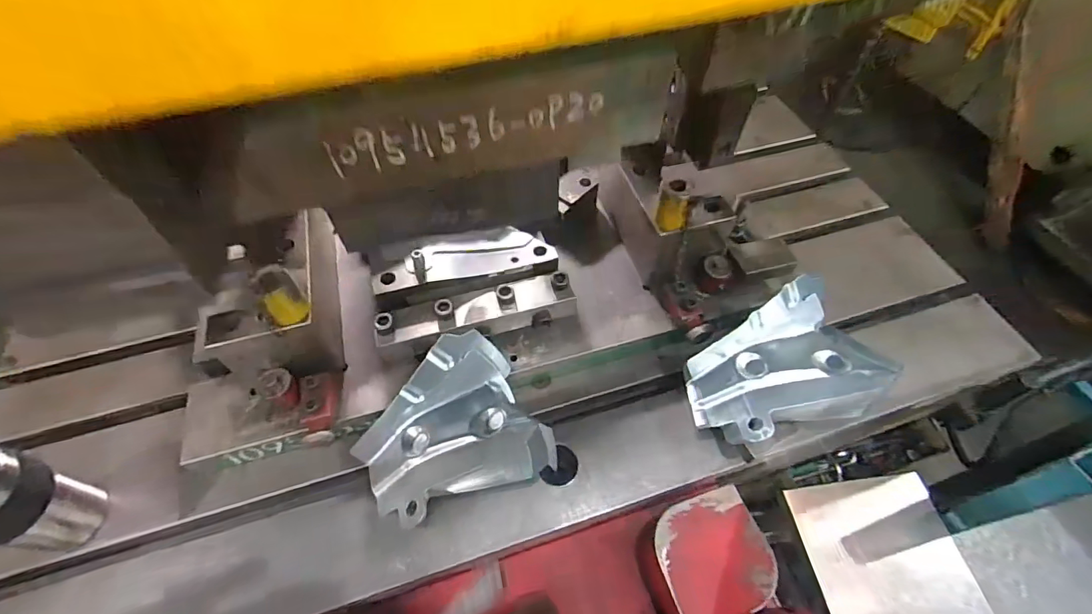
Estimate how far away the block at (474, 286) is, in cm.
64.8
